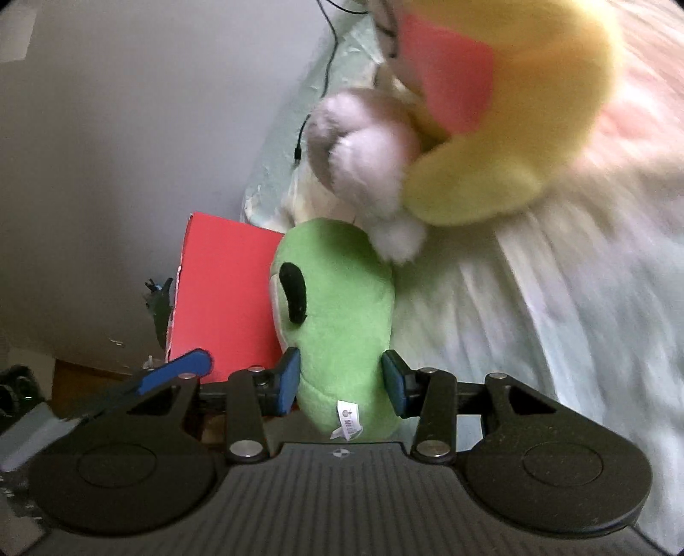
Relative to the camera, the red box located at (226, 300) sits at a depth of 28.4 cm.
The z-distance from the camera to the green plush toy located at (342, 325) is 14.4 cm.
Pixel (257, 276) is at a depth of 31.8 cm.
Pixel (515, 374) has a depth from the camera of 12.6 cm.
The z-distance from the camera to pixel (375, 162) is 13.3 cm.
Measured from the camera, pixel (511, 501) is 4.0 cm away.
